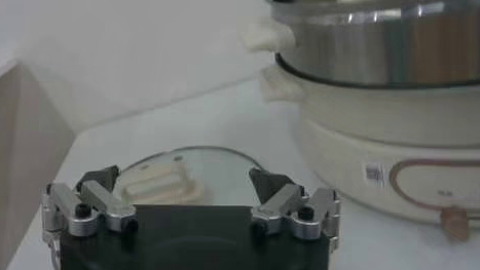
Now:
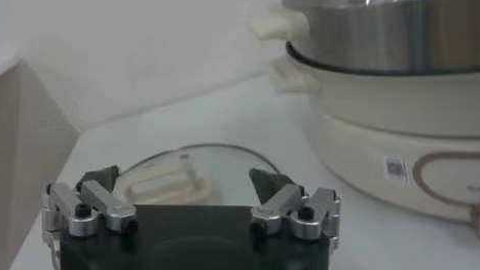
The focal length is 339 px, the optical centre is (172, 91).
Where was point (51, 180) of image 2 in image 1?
[50, 180]
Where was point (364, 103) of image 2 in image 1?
[346, 112]
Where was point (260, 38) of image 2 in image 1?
[249, 50]
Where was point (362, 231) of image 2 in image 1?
[343, 232]
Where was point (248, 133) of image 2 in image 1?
[240, 137]
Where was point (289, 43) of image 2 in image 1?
[278, 54]
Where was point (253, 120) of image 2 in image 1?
[245, 124]
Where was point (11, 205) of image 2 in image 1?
[9, 204]
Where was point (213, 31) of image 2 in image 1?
[208, 36]
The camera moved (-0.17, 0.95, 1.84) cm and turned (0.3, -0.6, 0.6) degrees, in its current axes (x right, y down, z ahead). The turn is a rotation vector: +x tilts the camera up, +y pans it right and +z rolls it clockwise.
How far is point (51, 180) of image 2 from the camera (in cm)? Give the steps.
Match in image 1: (50, 180)
Lens distortion: small
Corrected for the turn = (50, 180) rotated by (-0.3, 0.6, -0.6) degrees = (55, 183)
Disparity in x = 55 - 51 = 4 px, too small to triangulate
Depth by eye ≈ 81.8 cm
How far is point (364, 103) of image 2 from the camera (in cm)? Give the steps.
Match in image 1: (346, 112)
Lens distortion: small
Corrected for the turn = (346, 112) rotated by (-0.3, 0.6, -0.6) degrees = (351, 112)
Disparity in x = 351 - 364 = -13 px
Pixels from centre = 351 - 172 = 179 px
Depth = (focal length · move right - pixels from centre · move ahead) / disparity = (339 · (-0.17) - 179 · 1.84) / (-13) = (-57.63 - 329.36) / (-13) = -386.99 / (-13) = 29.8 cm
